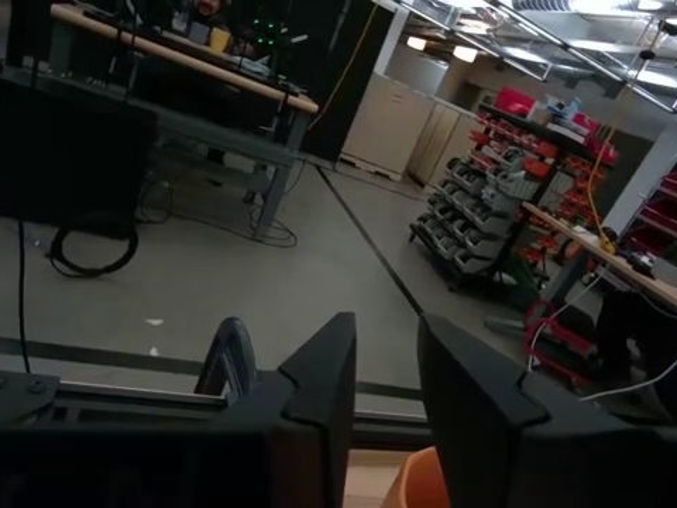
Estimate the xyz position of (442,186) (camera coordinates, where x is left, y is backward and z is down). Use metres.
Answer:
(-0.863, -3.783, -0.556)

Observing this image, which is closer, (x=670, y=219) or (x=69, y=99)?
(x=69, y=99)

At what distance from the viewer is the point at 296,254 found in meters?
2.757

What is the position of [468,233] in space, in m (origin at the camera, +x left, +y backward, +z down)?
(-0.967, -3.361, -0.151)

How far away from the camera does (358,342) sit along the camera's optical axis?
220.4cm

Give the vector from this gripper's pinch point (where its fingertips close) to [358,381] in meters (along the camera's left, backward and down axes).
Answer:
(-0.076, -1.828, 0.523)

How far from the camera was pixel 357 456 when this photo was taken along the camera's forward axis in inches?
12.86

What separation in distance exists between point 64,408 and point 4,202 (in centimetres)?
209.0

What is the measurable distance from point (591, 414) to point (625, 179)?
19.186ft

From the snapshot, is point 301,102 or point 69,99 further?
point 301,102

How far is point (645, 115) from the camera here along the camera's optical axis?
5.042 metres

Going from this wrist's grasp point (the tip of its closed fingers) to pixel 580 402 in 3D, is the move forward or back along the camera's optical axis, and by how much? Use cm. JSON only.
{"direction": "back", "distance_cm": 4.5}

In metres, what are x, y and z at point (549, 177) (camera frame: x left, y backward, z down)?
(-1.434, -3.066, -0.522)

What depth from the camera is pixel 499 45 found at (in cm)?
514.4

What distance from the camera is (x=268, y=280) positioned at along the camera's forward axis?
2379mm

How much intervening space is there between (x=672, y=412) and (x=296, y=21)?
325.7 centimetres

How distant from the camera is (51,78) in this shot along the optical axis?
193.4cm

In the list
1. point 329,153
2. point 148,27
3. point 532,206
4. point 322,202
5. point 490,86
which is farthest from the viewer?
point 490,86

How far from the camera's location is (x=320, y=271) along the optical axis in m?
2.688

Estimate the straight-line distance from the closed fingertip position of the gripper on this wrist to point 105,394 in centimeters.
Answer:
23.8

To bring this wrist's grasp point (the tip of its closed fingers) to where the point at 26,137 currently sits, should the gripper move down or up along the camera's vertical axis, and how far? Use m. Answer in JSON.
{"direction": "up", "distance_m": 0.484}

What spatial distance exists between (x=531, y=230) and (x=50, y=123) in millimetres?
3056

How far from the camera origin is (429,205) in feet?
12.489

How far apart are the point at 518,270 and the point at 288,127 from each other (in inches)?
83.13

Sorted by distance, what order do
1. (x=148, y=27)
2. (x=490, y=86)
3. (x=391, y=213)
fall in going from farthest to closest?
1. (x=490, y=86)
2. (x=391, y=213)
3. (x=148, y=27)

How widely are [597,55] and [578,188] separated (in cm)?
268.5

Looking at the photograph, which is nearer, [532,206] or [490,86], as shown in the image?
[532,206]
